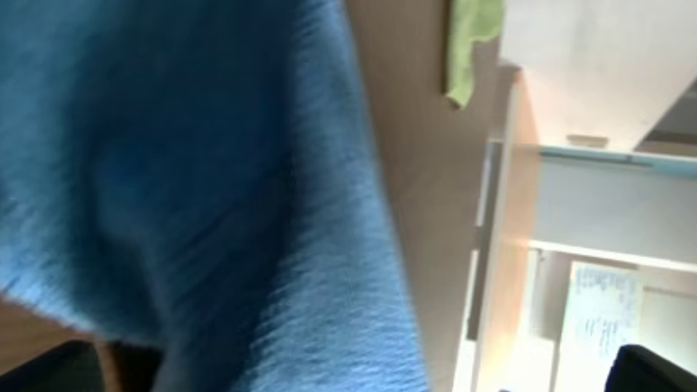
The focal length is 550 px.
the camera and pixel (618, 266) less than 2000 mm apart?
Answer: no
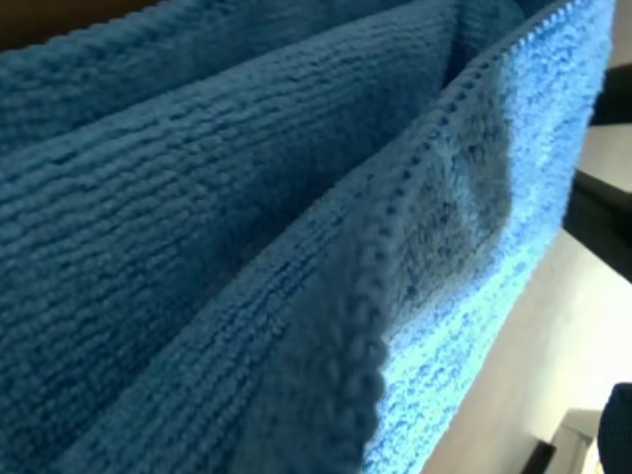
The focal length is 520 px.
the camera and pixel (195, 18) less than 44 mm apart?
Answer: no
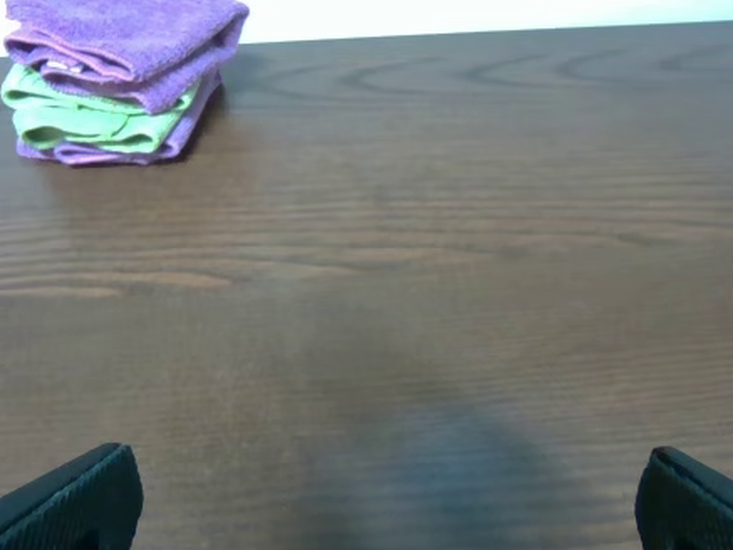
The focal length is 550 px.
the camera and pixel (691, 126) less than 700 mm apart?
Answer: yes
